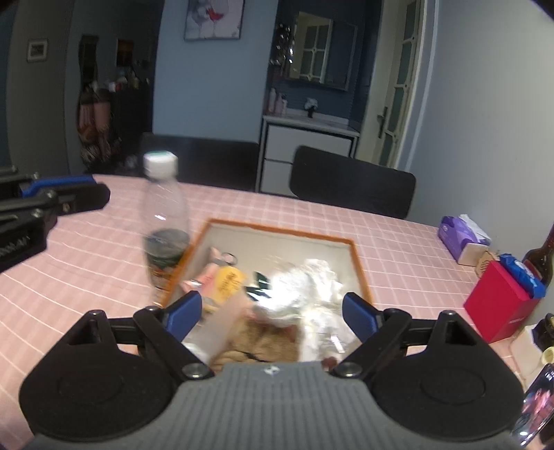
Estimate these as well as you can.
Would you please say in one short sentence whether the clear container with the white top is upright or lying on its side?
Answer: It is standing upright.
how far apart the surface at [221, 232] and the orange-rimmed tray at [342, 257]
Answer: about 0.178 meters
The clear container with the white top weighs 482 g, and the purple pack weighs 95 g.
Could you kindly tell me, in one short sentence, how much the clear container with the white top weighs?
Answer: The clear container with the white top weighs 482 g.
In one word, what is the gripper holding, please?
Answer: Nothing
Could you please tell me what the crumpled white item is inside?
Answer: The orange-rimmed box
